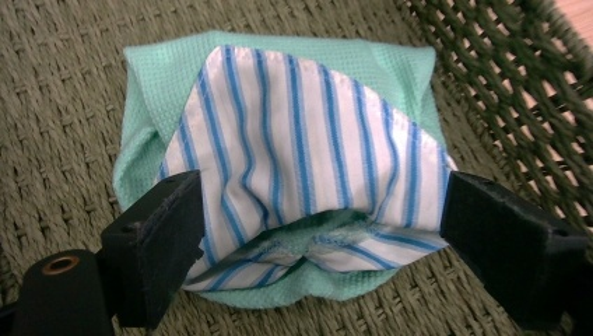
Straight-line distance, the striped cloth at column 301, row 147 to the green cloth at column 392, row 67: seven centimetres.
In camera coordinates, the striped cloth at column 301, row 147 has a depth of twelve centimetres.
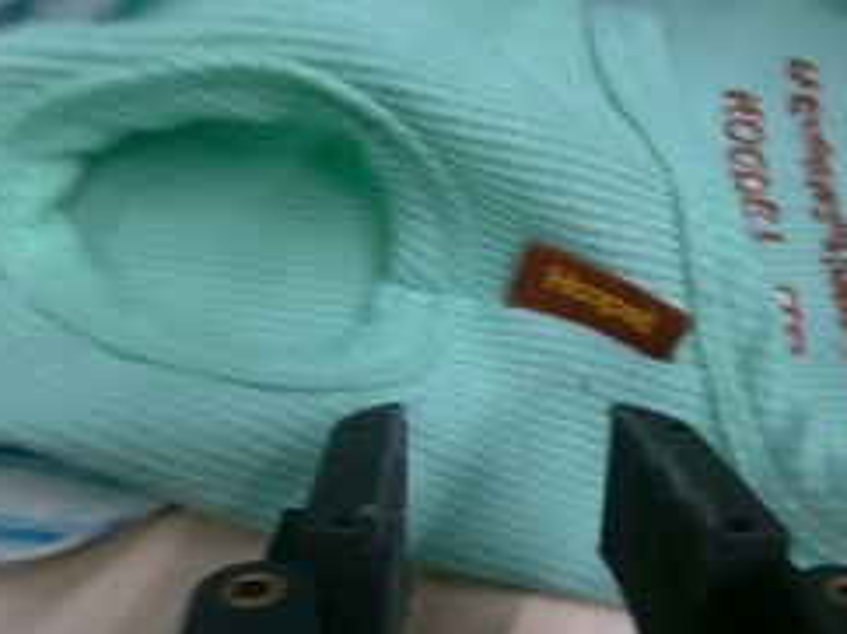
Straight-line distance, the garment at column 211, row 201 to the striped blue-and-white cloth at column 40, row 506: five centimetres.
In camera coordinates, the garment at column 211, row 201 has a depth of twelve centimetres.
